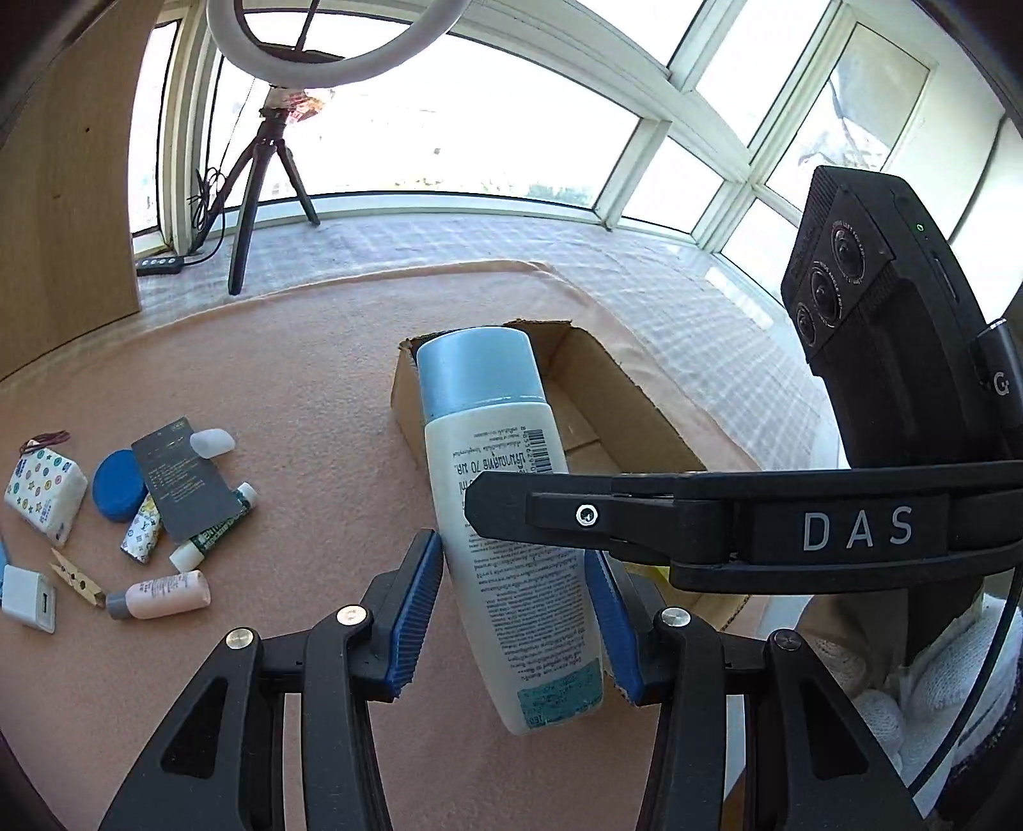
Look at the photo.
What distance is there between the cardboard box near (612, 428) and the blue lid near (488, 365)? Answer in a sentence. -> The actual distance between the cardboard box near (612, 428) and the blue lid near (488, 365) is close to 8.9 in.
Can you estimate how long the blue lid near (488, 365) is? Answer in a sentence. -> At its longest, the blue lid near (488, 365) measures roughly 1.6 in.
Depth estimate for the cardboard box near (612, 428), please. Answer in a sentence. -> Measured from the camera, the cardboard box near (612, 428) is 13.1 in away.
